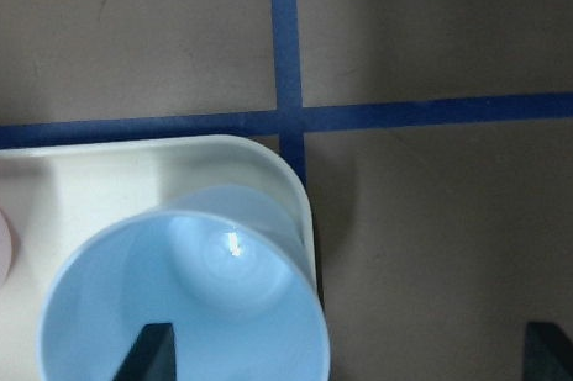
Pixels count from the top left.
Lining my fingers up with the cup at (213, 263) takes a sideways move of 52 mm to the left.
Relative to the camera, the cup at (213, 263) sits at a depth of 232 mm.
